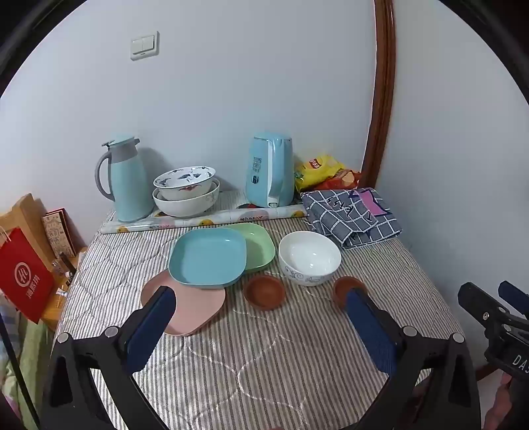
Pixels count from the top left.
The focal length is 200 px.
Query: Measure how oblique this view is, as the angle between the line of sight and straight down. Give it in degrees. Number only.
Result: 56
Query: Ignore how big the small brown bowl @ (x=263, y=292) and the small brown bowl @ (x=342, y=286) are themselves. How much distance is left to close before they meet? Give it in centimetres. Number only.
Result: 8.6
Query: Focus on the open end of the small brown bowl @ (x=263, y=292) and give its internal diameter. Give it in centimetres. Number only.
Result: 6.1
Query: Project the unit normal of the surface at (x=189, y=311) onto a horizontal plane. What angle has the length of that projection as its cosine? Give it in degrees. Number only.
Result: 84
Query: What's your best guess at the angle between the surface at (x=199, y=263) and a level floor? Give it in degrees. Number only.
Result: 7
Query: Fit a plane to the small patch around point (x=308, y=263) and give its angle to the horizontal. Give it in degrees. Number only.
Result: 30
